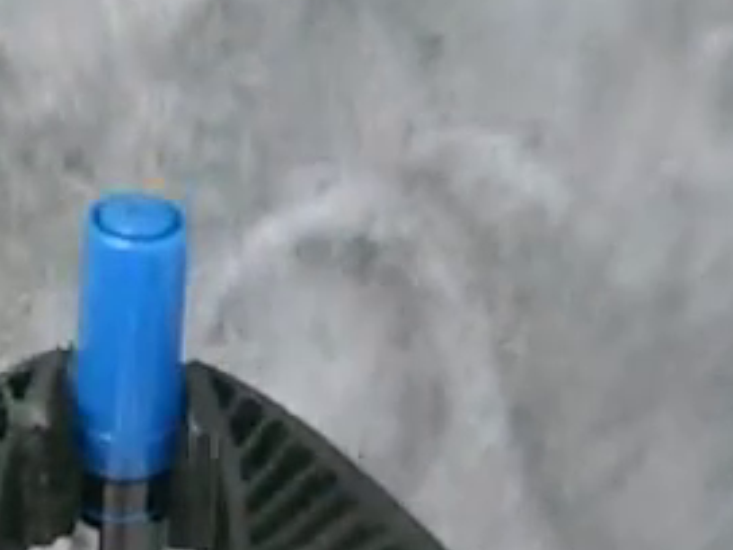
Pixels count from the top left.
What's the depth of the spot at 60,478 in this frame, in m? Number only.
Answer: 0.120
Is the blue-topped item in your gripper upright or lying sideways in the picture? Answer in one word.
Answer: Upright
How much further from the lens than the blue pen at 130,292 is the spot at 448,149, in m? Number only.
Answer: 0.079
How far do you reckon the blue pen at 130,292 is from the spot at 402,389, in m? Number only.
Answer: 0.092
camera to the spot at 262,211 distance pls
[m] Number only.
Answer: 0.196
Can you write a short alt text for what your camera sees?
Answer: Blue-capped marker in a dark ribbed gripper
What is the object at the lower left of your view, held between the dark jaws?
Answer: A capped blue marker or pen
